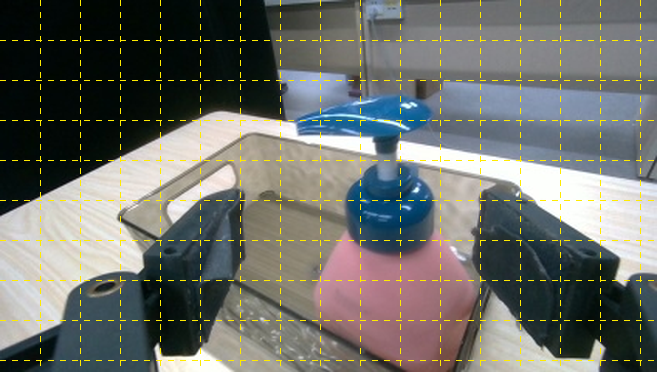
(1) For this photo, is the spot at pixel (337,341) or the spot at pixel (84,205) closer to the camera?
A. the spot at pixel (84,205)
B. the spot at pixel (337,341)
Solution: B
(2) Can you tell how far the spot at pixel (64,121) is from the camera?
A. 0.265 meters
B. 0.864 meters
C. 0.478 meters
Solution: B
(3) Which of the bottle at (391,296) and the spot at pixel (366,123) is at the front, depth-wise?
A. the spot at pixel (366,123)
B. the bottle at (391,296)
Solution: A
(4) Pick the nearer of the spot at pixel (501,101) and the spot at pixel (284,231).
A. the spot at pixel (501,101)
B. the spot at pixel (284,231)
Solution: B
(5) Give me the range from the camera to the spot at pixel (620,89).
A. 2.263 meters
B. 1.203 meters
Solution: B
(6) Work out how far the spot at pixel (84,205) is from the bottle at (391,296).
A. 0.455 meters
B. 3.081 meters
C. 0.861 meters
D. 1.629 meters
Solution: A
